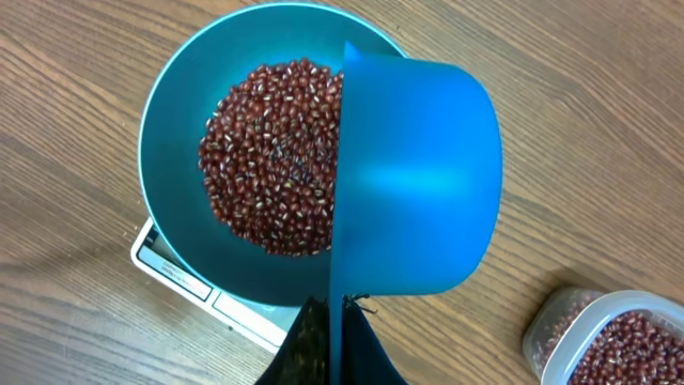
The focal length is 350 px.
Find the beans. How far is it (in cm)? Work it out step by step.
Pixel: (273, 160)
Endpoints: (260, 246), (273, 65)
Apparent size = √((273 - 260)² + (246 - 65)²) = 181 px
Physical size ≈ 12.2 cm
Depth = focal length × physical size / apparent size = 350 × 12.2 / 181 = 23.6 cm
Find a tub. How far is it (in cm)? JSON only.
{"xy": [609, 337], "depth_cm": 28.2}
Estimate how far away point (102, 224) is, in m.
0.291
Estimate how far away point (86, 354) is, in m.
0.301
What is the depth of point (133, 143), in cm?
28.6
